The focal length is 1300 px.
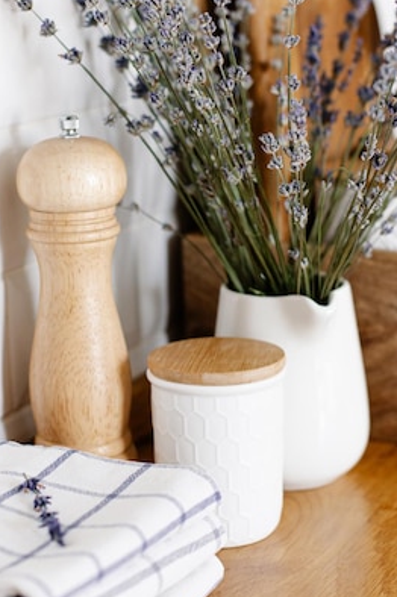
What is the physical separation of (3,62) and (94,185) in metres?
0.12

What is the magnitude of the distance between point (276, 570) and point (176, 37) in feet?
1.29

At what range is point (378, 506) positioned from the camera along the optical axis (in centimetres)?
104

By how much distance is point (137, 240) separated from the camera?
46.4 inches

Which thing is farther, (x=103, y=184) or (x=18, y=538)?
(x=103, y=184)

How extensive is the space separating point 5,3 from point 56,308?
0.23 m

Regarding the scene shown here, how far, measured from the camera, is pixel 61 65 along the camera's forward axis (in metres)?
1.05

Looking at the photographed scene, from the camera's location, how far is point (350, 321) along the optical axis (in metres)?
1.07

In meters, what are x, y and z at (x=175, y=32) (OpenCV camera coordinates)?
(-0.02, -0.19, 0.94)

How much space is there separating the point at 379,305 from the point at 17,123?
0.36m

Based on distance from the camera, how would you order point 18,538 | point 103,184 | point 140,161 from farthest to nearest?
point 140,161
point 103,184
point 18,538

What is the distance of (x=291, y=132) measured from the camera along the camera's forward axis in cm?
92

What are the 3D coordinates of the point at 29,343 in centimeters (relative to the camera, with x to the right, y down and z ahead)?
(-14, 4, 106)

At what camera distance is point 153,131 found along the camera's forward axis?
3.46 ft

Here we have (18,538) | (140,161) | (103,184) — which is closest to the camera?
(18,538)

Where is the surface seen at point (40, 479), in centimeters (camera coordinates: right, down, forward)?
(-10, 12, 86)

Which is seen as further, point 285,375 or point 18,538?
point 285,375

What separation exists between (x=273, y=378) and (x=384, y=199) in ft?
0.60

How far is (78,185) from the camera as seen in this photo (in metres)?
0.94

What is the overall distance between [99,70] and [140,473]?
1.28ft

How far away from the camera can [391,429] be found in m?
1.18

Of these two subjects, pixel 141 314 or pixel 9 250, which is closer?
pixel 9 250

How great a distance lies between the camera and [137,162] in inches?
45.8
